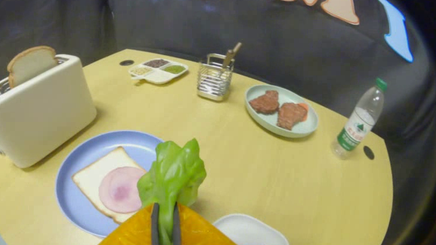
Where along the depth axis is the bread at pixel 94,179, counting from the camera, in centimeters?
I'd say 22.4cm.
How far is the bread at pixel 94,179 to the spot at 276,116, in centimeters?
Estimated: 42.4cm.
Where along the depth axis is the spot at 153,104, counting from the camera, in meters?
0.443m.
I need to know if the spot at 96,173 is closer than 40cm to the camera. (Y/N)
Y
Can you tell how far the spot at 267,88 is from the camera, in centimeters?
Somewhere near 54.7cm.
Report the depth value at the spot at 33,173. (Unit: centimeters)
21.6cm, roughly.
